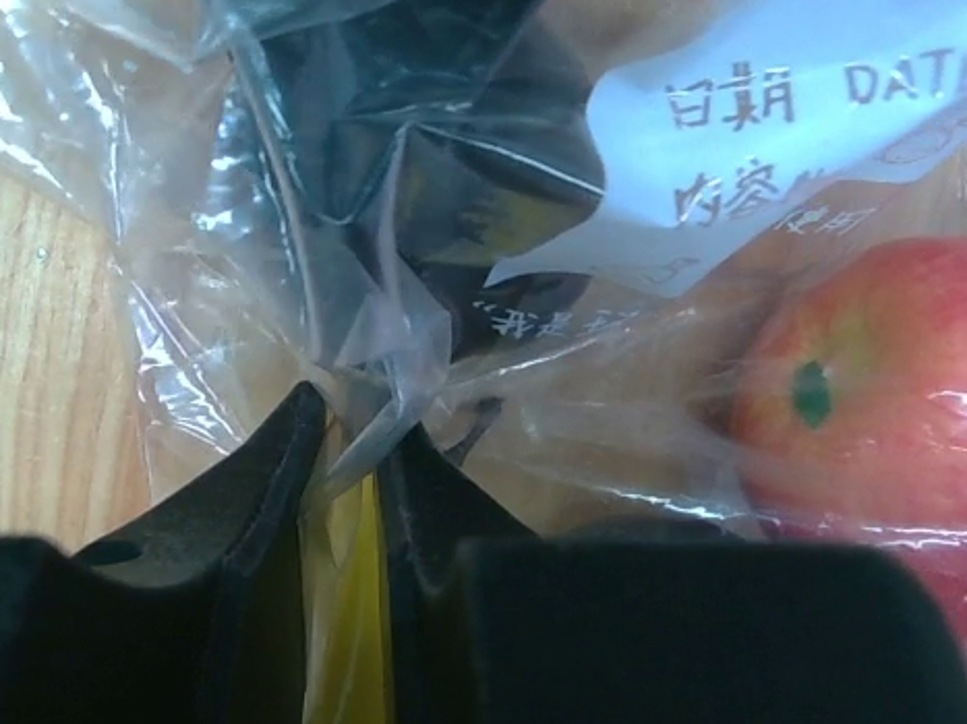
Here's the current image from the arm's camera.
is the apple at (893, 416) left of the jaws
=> No
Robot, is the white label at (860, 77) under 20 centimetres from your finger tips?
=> Yes
